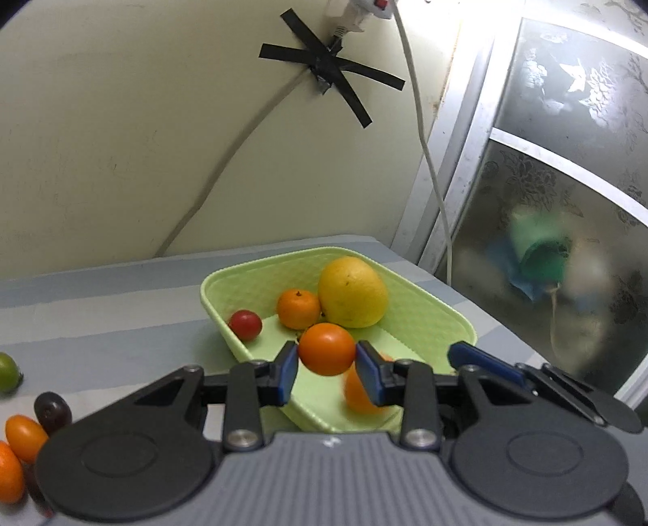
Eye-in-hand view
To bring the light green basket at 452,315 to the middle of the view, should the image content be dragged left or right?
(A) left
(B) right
A
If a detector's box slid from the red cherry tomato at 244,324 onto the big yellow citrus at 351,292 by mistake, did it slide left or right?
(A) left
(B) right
B
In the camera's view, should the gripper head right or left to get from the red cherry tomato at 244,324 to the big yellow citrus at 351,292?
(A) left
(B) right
B
